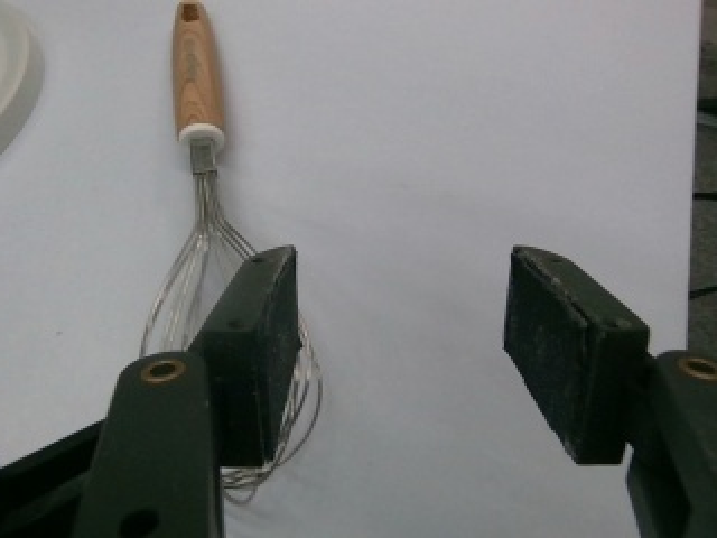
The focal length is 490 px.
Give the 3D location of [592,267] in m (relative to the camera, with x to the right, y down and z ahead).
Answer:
(0.094, 0.000, 0.191)

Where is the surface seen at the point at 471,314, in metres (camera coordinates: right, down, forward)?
(0.043, 0.017, 0.184)

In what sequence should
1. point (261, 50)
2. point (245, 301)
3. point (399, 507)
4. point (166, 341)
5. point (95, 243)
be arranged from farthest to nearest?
point (261, 50) > point (95, 243) > point (166, 341) > point (399, 507) > point (245, 301)

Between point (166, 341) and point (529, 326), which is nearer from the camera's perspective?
point (529, 326)

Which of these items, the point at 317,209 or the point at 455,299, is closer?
the point at 455,299

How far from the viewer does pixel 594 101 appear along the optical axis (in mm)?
238

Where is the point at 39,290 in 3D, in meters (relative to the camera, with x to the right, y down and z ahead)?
(-0.130, 0.009, 0.202)

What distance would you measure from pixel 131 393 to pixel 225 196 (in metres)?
0.166

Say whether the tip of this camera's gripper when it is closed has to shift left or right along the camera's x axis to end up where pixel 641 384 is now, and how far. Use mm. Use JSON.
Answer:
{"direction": "right", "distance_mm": 29}

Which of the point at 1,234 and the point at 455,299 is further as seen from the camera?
the point at 1,234

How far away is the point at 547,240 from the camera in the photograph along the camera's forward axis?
19.8 centimetres

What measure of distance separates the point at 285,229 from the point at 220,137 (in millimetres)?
52

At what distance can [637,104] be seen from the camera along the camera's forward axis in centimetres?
23.5

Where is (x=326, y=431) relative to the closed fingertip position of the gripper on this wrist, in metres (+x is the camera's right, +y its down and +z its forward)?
(-0.024, 0.049, 0.053)

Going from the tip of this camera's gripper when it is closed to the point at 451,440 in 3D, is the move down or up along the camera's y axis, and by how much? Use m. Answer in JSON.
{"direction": "down", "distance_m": 0.051}

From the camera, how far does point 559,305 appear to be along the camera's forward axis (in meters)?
0.081

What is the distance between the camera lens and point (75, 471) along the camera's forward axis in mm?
67

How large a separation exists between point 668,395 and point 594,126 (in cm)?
20.1

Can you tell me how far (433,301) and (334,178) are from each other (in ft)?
0.247

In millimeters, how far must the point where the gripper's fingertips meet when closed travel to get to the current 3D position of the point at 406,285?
80

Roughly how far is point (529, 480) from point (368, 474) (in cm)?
5.2

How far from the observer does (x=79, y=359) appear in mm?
185

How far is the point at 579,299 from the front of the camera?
0.079 m

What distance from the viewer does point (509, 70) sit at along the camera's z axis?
0.253 m

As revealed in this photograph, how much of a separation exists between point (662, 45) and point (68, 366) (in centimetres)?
32.3

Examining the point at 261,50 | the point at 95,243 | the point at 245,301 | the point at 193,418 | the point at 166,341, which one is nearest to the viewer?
the point at 193,418

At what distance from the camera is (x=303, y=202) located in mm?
216
